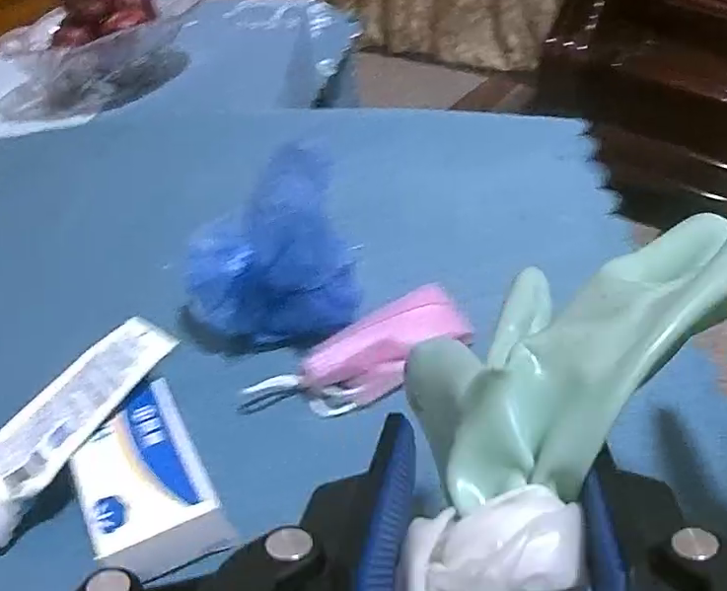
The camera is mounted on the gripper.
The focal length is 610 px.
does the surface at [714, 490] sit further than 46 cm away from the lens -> no
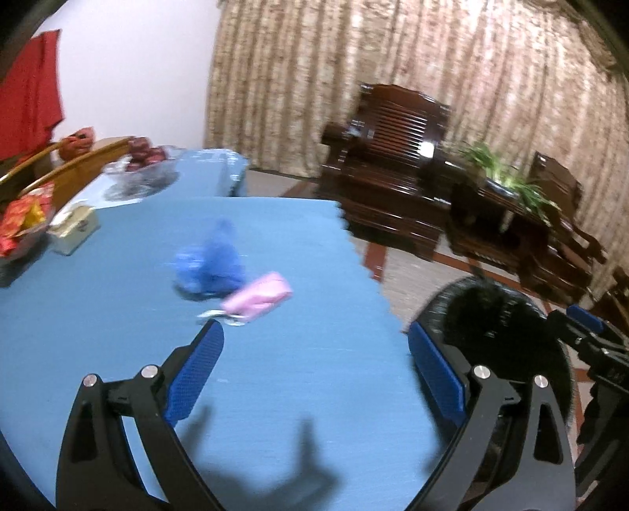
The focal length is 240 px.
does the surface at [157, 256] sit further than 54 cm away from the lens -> no
